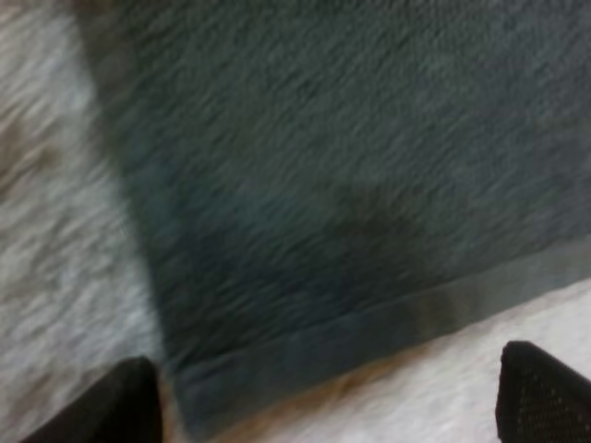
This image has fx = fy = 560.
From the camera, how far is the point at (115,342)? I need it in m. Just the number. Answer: 0.109
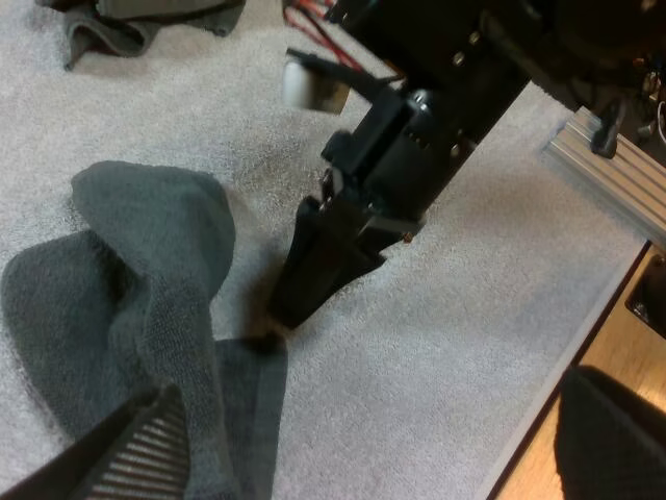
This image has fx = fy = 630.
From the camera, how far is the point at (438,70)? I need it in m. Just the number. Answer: 0.291
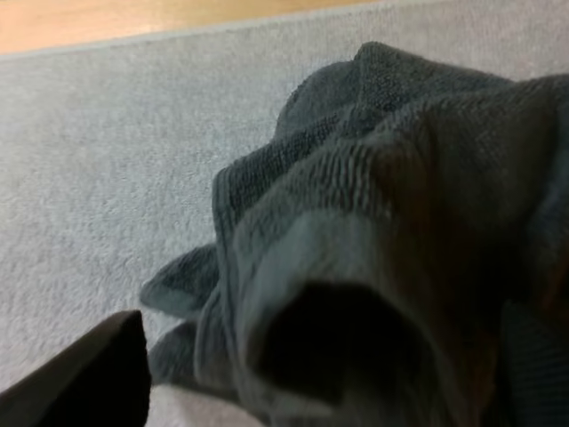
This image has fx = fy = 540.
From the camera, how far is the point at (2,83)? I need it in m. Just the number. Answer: 0.367
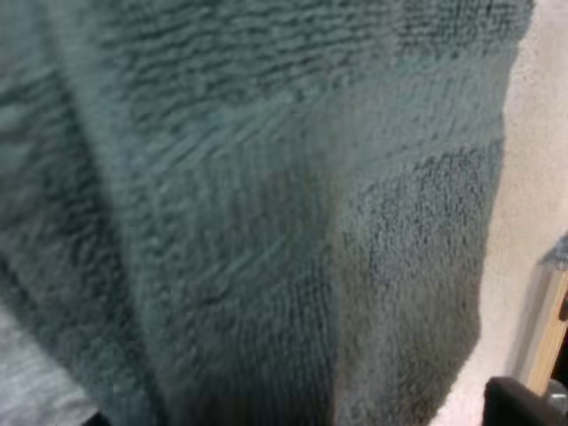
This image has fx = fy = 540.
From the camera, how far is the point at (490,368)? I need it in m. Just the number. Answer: 0.333
